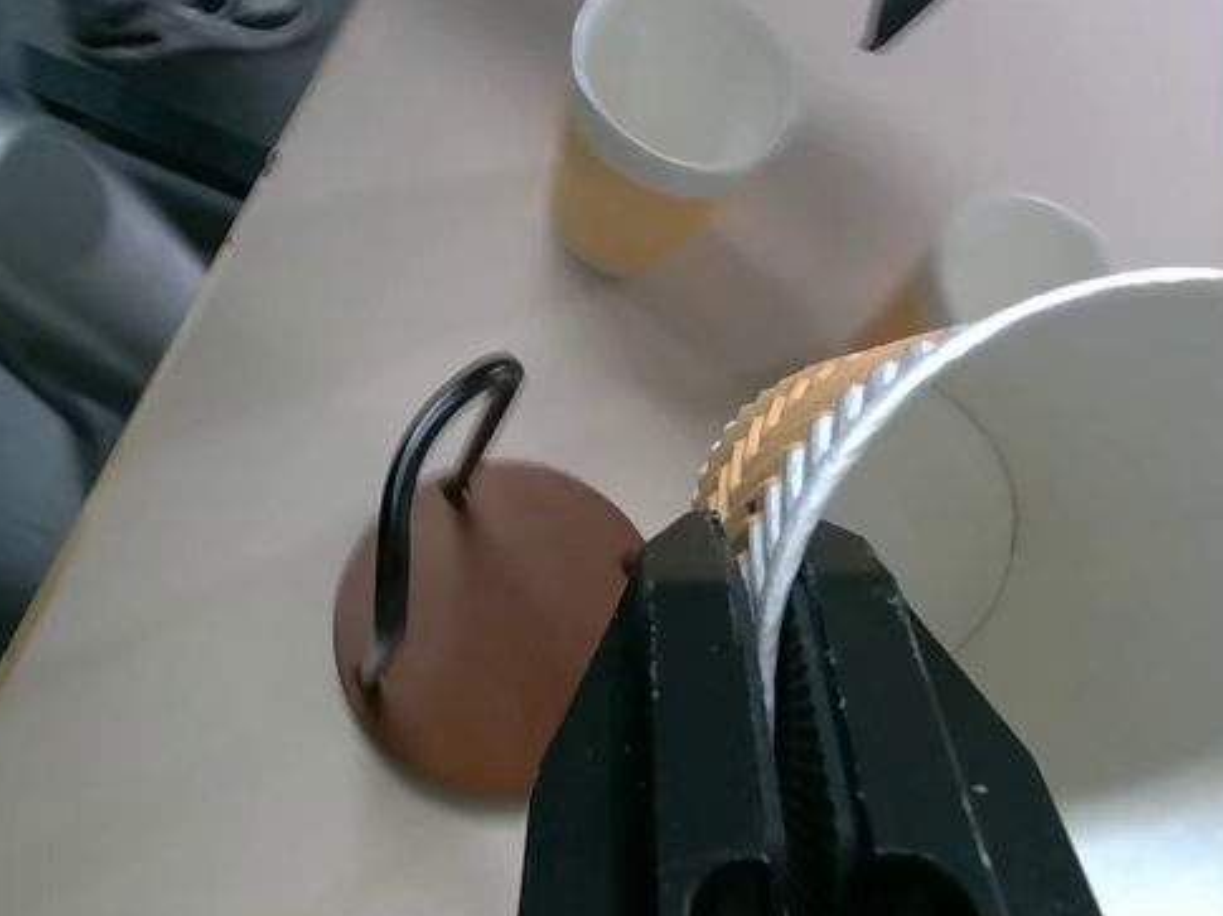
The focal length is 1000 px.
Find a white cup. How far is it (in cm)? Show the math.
Position in the image: (682, 109)
Edge pixels: (568, 114), (783, 141)
Span in pixels = sqrt((783 - 568)^2 + (141 - 114)^2) = 217 px
True span: about 6.7 cm
Distance from the camera = focal length * true span / span in pixels = 1000 * 6.7 / 217 = 30.9 cm
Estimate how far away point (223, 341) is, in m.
0.32
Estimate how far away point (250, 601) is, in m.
0.30
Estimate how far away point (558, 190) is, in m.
0.35
